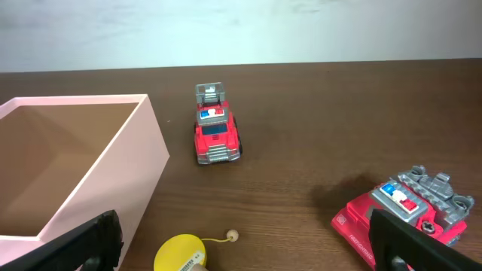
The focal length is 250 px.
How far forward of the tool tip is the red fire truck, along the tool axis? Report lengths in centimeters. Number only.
21.6
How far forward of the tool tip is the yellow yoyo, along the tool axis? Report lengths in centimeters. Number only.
9.2
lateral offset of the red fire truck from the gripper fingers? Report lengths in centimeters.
3.0 to the left
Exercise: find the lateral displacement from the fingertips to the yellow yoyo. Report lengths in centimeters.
5.6 to the left
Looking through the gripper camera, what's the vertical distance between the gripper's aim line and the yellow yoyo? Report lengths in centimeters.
13.1 down
